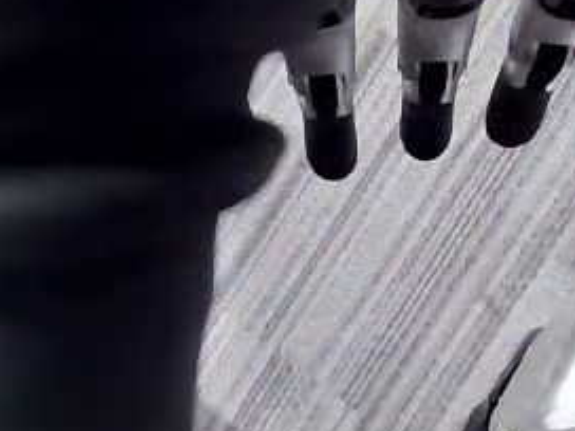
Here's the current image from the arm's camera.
What is the depth value of the point at <256, 277>? Answer: 25.3 in
quick check: the point at <554, 172> or the point at <53, 429> closer to cam? Answer: The point at <53, 429>
At what distance from the camera does the point at <345, 235> appear? Answer: 24.3 in
